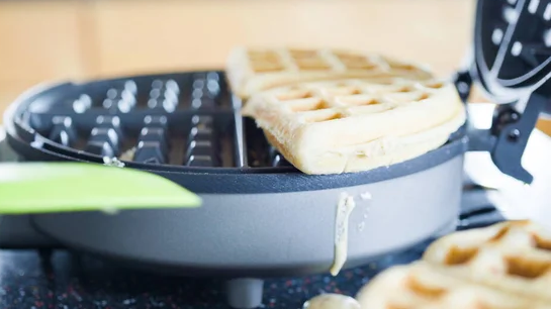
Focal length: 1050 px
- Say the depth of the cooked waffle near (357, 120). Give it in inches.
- 19.3 inches
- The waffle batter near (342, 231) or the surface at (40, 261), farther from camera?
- The surface at (40, 261)
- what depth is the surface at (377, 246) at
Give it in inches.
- 19.4 inches
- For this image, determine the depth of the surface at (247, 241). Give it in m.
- 0.474 meters
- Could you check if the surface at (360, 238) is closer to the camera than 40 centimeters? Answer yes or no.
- No
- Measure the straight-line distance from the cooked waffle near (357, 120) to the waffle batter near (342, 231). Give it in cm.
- 5.3 centimeters
